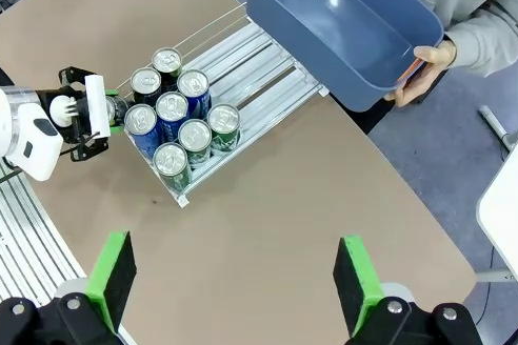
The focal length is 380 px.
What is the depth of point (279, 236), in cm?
67.0
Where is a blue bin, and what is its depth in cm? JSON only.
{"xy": [339, 13], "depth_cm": 61.0}
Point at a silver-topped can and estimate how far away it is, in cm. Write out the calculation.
Pixel: (171, 162)
Edge pixels: (158, 175), (188, 160)
Span in pixels = sqrt((188 - 158)**2 + (175 - 160)**2) = 34 px
Physical span ~ 4.9 cm
Depth = focal length * physical span / span in pixels = 380 * 4.9 / 34 = 54.8 cm
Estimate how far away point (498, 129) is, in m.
1.669
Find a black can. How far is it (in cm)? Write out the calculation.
Pixel: (145, 80)
Edge pixels: (131, 87), (160, 87)
Span in pixels = 160 - 131 = 29 px
Physical span ~ 5.0 cm
Depth = focal length * physical span / span in pixels = 380 * 5.0 / 29 = 65.5 cm
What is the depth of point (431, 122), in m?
1.737
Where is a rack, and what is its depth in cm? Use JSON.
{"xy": [255, 76], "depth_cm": 76.4}
